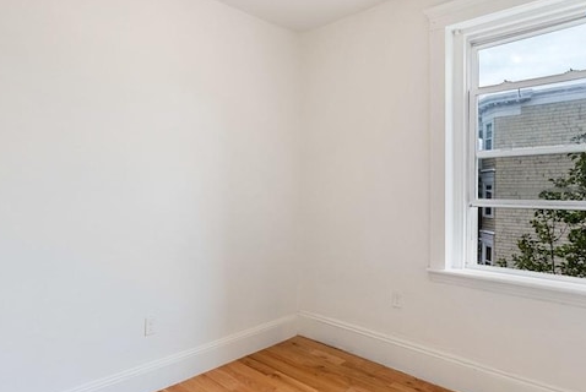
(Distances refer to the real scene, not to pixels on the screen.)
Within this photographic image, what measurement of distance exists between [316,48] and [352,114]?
695 millimetres

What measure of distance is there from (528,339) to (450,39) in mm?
1847

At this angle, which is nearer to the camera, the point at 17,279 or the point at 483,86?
the point at 17,279

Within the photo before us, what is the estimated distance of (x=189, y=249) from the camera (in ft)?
8.39

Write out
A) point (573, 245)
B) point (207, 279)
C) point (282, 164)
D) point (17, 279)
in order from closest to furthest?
point (17, 279) → point (573, 245) → point (207, 279) → point (282, 164)

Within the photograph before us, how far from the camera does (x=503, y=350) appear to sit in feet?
7.42

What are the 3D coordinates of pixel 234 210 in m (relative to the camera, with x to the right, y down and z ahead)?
(-0.43, 0.11, 2.86)

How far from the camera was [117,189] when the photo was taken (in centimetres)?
220

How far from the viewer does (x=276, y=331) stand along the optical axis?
123 inches

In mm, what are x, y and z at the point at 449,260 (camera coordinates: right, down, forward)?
(1003, 418, 2544)

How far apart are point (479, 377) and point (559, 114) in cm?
158

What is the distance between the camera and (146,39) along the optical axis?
7.68 ft

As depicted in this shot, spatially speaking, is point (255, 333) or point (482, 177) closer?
point (482, 177)

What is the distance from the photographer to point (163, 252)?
2414mm

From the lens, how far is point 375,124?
113 inches

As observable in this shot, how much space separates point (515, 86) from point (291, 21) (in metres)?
1.69

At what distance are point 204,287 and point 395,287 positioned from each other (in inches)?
52.5

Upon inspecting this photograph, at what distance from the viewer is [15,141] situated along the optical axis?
72.2 inches

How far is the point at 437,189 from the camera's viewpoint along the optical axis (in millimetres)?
2538

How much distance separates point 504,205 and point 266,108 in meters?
1.80

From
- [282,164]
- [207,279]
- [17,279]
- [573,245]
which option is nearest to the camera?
[17,279]

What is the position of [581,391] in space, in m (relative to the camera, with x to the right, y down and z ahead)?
(1.47, 1.00, 2.02)
